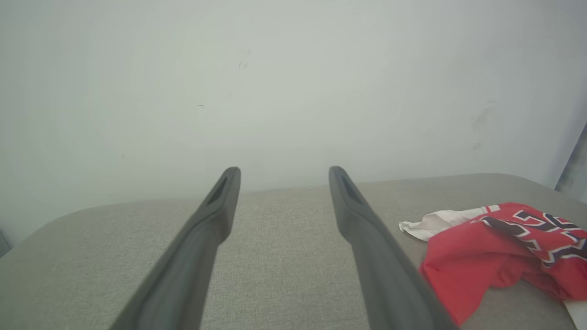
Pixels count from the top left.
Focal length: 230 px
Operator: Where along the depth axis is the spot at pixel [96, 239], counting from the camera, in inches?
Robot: 13.2
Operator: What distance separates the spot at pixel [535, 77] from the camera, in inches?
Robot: 26.4
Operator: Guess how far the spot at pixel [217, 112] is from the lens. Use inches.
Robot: 21.8
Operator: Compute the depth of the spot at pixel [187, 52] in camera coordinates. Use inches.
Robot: 19.6
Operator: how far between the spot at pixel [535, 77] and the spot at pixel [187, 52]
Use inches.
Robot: 40.6
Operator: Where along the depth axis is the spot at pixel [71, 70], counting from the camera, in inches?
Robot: 18.5
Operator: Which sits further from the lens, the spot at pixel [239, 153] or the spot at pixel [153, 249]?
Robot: spot at pixel [239, 153]
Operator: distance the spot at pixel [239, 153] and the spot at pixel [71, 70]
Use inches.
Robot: 16.2
